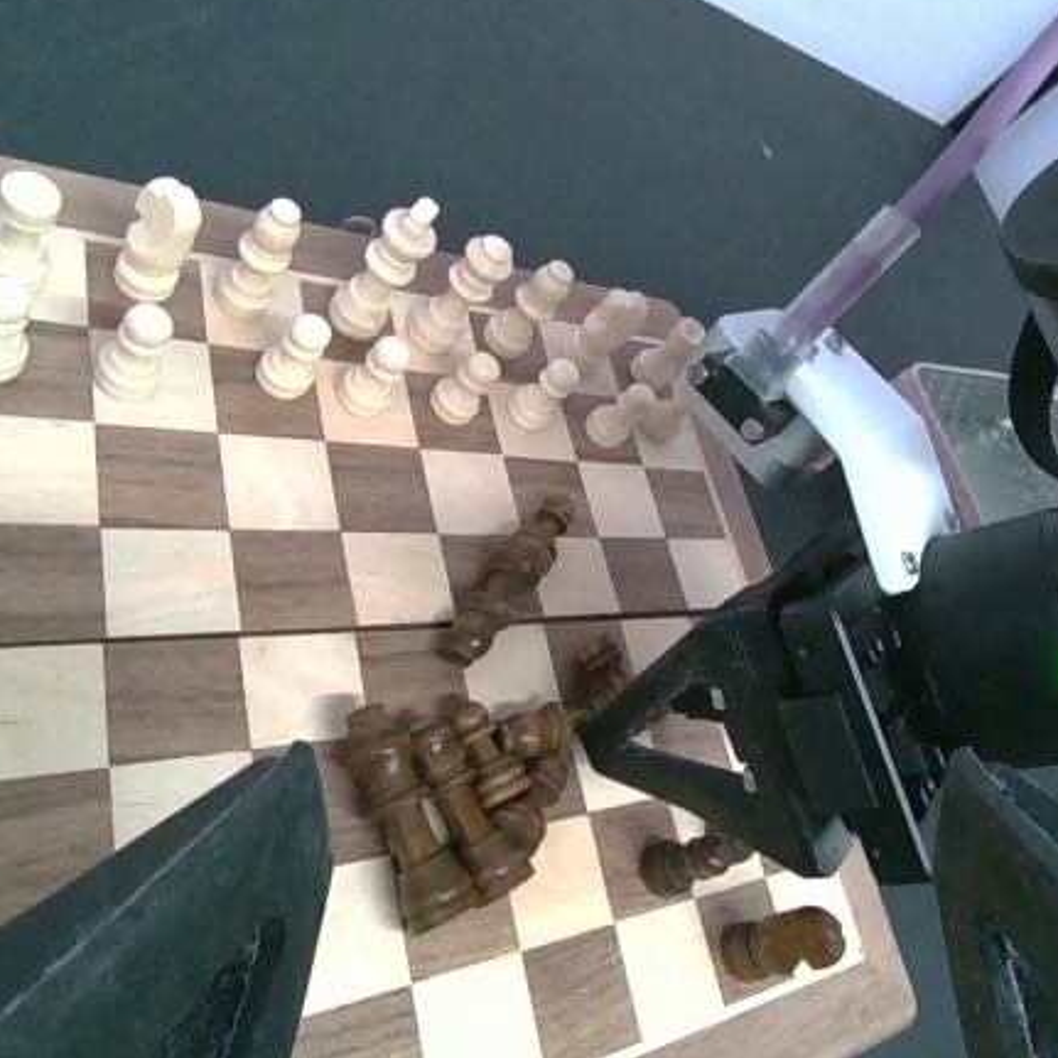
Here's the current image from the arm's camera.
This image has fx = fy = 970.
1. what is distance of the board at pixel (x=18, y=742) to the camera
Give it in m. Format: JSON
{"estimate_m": 0.20}
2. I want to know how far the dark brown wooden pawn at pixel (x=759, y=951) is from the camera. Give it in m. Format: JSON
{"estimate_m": 0.27}
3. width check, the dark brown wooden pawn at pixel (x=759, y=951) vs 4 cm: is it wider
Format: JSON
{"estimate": false}
